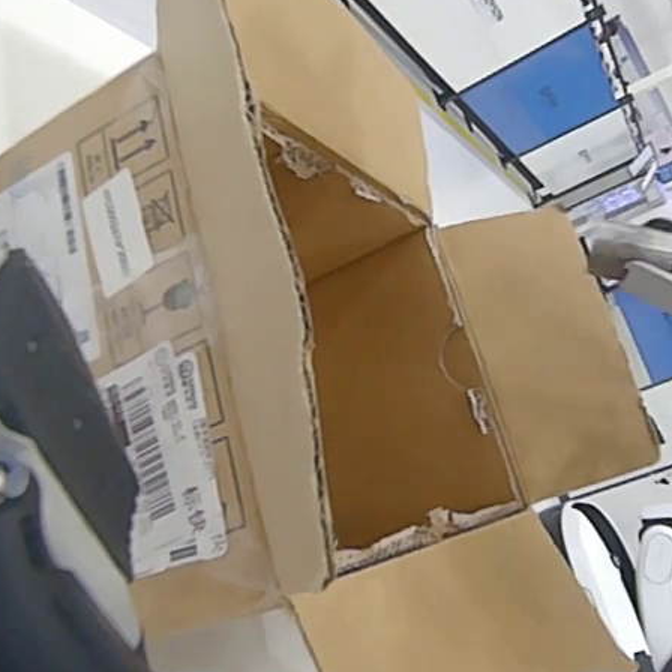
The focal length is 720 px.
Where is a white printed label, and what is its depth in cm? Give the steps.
Position in the image: (162, 414)
Edge pixels: (146, 353), (181, 564)
Size in the image = √((181 − 146)² + (564 − 353)²) = 214 px
Real size ≈ 7.8 cm
Depth = focal length × real size / size in the image = 720 × 7.8 / 214 = 26.2 cm
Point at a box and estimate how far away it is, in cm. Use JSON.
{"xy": [335, 386], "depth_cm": 58.4}
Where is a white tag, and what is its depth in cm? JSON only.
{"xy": [122, 243], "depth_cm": 27.7}
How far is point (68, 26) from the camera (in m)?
0.520
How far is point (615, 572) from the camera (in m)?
2.282
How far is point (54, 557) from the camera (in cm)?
8.0
